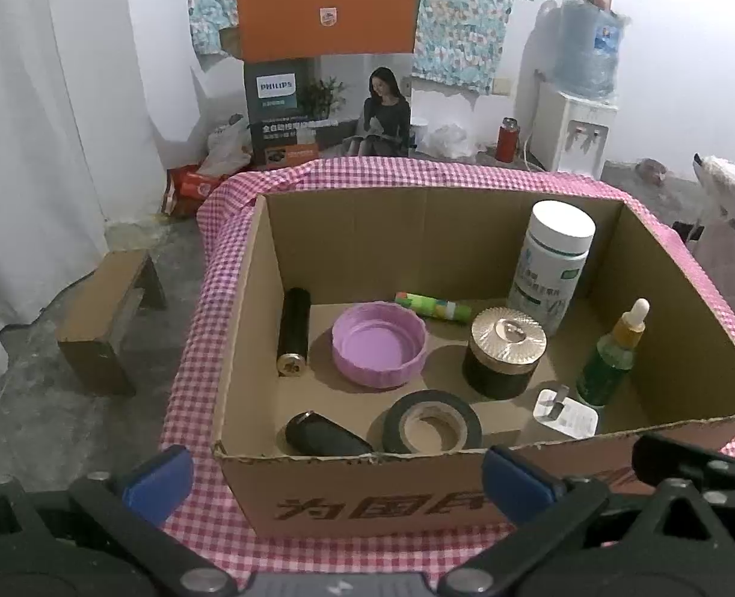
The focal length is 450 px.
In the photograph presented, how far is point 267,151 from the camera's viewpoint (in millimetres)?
1158

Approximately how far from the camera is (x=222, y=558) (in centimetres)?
22.1

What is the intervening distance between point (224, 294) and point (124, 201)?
111.1 centimetres

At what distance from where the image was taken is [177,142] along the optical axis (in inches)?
52.33

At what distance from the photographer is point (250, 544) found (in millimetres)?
230

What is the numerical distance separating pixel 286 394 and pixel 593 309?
0.932 feet

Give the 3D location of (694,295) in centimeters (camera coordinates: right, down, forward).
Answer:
(22.6, -0.9, 25.2)

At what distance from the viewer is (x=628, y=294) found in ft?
1.093

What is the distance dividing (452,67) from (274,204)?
61.50 inches

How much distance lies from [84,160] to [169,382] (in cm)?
75.7

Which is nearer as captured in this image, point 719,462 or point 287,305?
point 719,462

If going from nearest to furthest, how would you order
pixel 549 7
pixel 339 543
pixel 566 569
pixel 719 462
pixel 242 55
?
pixel 566 569, pixel 719 462, pixel 339 543, pixel 242 55, pixel 549 7

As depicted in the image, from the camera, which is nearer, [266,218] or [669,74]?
[266,218]

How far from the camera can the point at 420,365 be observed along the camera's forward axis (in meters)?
0.326

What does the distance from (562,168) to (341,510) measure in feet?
5.865

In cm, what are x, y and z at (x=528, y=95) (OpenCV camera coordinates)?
(66.3, -84.2, 164.6)

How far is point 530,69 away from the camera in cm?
156.9

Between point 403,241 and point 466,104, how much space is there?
157.1 centimetres

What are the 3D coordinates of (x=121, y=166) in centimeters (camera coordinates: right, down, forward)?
(-72.8, -41.7, 118.2)

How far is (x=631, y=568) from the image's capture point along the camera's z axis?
2.08 inches

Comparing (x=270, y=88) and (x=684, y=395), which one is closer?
(x=684, y=395)

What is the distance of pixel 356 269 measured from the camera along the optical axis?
1.192 ft

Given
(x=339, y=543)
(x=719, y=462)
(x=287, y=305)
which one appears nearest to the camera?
(x=719, y=462)
